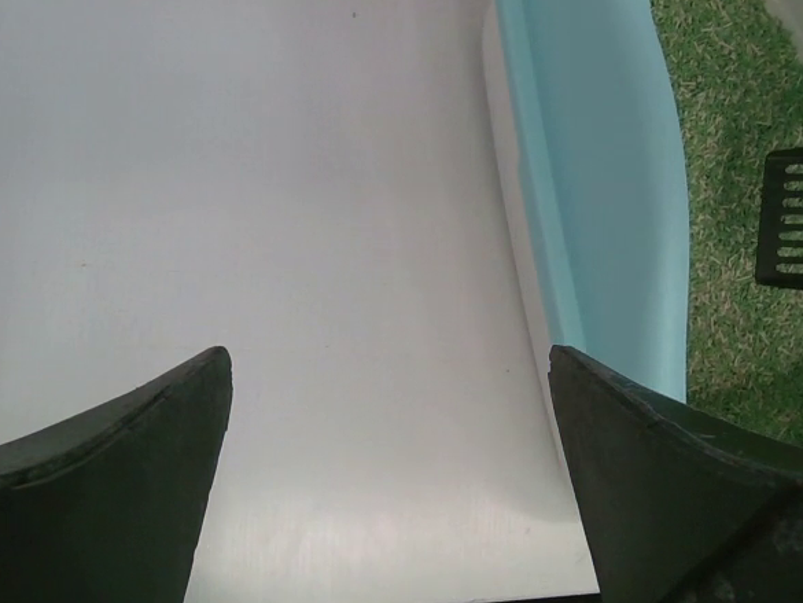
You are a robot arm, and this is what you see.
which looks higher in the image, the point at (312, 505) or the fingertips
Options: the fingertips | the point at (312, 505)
the fingertips
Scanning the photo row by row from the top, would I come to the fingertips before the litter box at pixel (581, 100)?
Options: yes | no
no
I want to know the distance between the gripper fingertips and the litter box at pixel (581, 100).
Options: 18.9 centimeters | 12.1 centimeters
18.9 centimeters
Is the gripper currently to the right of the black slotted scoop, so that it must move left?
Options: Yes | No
No
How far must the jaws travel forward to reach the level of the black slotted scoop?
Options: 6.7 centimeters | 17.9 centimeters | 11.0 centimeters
17.9 centimeters
